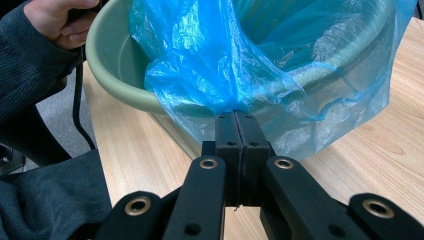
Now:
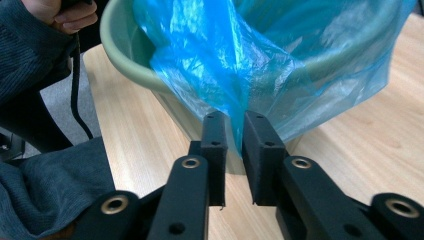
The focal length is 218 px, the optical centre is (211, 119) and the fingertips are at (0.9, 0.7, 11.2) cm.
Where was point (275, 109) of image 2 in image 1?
[274, 124]
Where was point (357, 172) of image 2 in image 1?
[360, 181]
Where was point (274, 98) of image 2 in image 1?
[272, 114]
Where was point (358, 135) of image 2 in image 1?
[359, 142]
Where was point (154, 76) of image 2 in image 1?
[146, 96]
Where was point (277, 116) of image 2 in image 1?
[278, 131]
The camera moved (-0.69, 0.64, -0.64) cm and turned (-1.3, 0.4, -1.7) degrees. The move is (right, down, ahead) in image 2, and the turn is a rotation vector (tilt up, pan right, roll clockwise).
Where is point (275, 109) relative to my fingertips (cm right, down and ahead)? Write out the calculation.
In image 1: (274, 124)
Lens distortion: small
Without the rotation = (274, 124) rotated by (1.3, -0.4, 1.7) degrees = (272, 121)
Parallax in y = 121 - 109 = 12 px
Pixels from centre = 121 - 119 = 2 px
Depth = (focal length × move down - pixels from centre × move ahead) / parallax = (218 × 0.64 - 2 × (-0.64)) / 12 = (139.52 - (-1.28)) / 12 = 140.8 / 12 = 11.7 cm
Right of the camera = (x - centre x) × depth / focal length = (275 - 211) × 11.7 / 218 = 3.4 cm
Down from the camera = (y - centre y) × depth / focal length = (109 - 119) × 11.7 / 218 = -0.5 cm
From the fingertips = (right, down, depth) - fingertips = (3.4, -0.5, 11.7) - (0.9, 0.7, 11.2) = (2.5, -1.2, 0.5) cm
Would the fingertips close on that exact spot? maybe
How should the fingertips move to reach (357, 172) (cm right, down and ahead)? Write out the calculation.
In image 1: (360, 181)
Lens distortion: small
Without the rotation = (360, 181) rotated by (1.3, -0.4, 1.7) degrees = (355, 180)
Parallax in y = 180 - 172 = 8 px, too small to triangulate
Depth ≈ 26.4 cm
Right of the camera = (x - centre x) × depth / focal length = (357 - 211) × 26.4 / 218 = 17.7 cm
Down from the camera = (y - centre y) × depth / focal length = (172 - 119) × 26.4 / 218 = 6.4 cm
From the fingertips = (right, down, depth) - fingertips = (17.7, 6.4, 26.4) - (0.9, 0.7, 11.2) = (16.8, 5.7, 15.2) cm
Would the fingertips close on that exact spot? no
